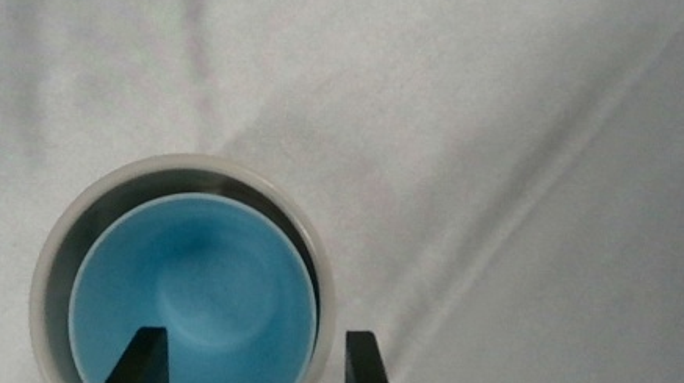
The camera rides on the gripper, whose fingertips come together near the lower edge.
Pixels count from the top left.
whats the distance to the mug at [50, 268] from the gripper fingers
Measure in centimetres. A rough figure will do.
roughly 7 centimetres
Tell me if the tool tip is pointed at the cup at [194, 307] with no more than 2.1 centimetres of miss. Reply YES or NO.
NO
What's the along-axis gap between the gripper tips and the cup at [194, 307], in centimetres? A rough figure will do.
roughly 9 centimetres
